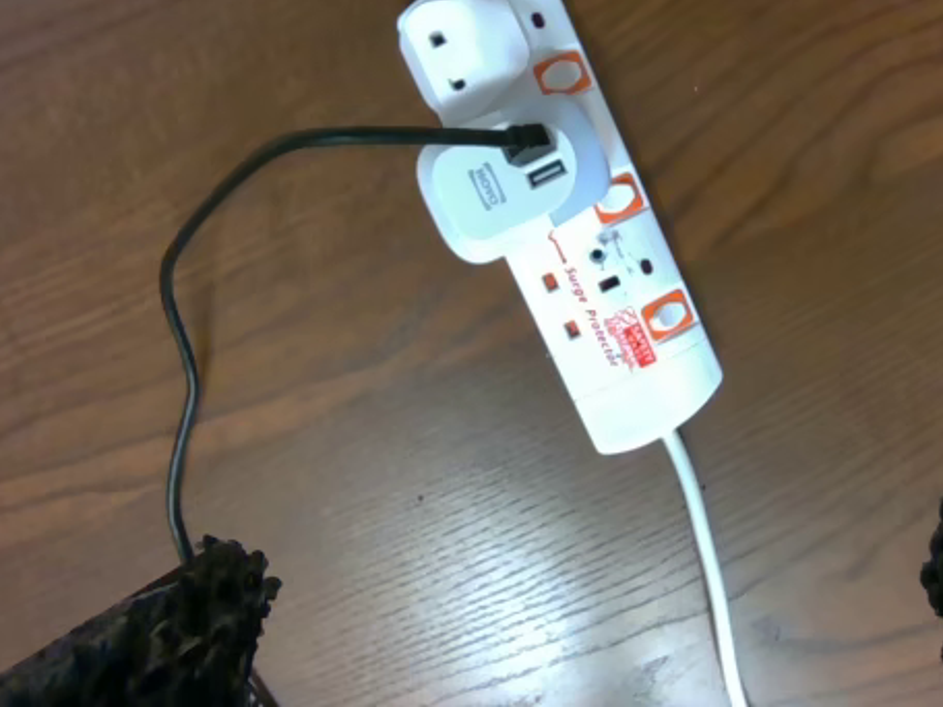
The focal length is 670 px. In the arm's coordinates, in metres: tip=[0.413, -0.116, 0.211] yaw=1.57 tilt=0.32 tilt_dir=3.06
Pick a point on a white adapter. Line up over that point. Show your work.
White adapter: pixel (559, 218)
Going straight down, the gripper lands at: (559, 362)
Error right in the picture ≈ -0.001 m
Error up in the picture ≈ 0.060 m
Picture right, in the arm's axes = (cos(yaw), sin(yaw)) = (cos(1.57), sin(1.57)) = (0.001, 1.000)
Picture up, in the arm's axes = (-sin(yaw), cos(yaw)) = (-1.000, 0.001)
Move = error right × picture right + error up × picture up = -0.001 × (0.001, 1.000) + 0.060 × (-1.000, 0.001) = (-0.060, -0.001) m
New position = tip + move = (0.413, -0.116) + (-0.060, -0.001) = (0.353, -0.117) m
Distance to move = √((-0.060)² + (-0.001)²) = 0.060 m
Lined up before moving (within 0.02 m)? 0.060 ≥ 0.02, so no
